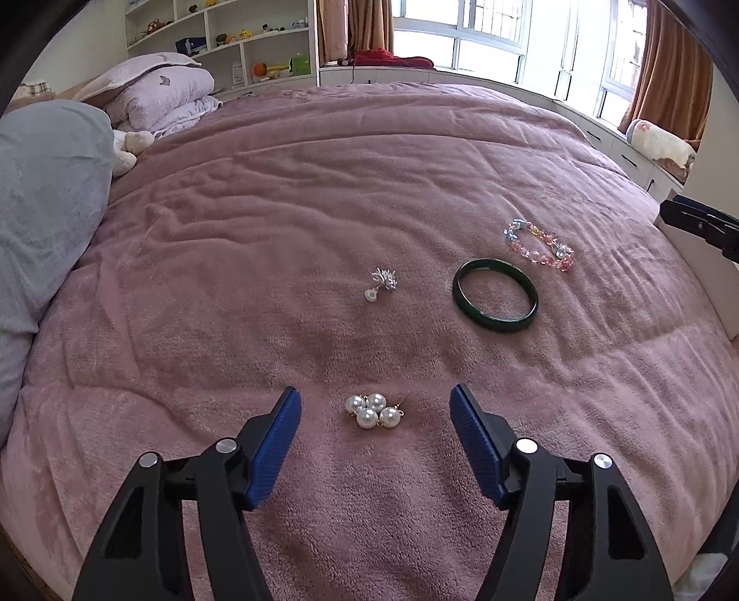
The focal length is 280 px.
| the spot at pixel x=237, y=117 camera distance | 54.1 cm |
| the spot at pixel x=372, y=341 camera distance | 18.6 cm |
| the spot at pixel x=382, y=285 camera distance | 21.6 cm |
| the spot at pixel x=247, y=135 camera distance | 46.6 cm |
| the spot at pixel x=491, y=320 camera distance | 19.1 cm |
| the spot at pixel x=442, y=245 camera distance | 25.0 cm |
